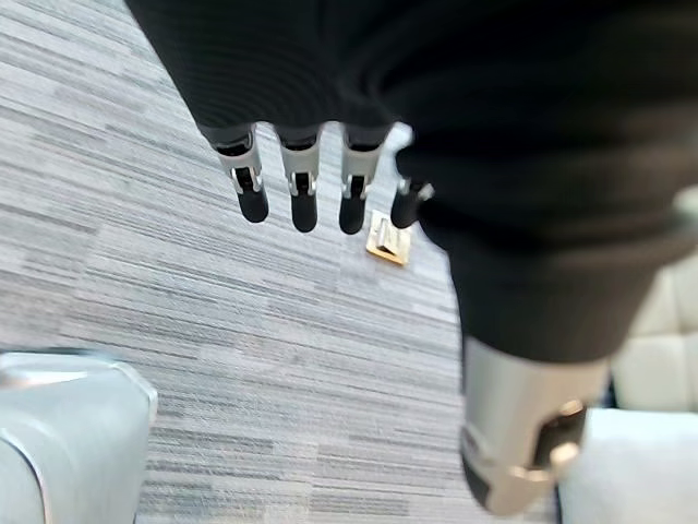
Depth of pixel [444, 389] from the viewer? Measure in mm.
777 mm or so.
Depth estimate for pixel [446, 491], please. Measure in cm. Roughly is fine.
It's about 72 cm away.
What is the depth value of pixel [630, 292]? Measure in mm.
It's 57 mm away.
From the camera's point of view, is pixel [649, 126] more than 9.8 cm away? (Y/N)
N
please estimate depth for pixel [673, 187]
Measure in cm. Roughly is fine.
Somewhere near 5 cm.
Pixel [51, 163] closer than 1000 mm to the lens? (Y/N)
Y
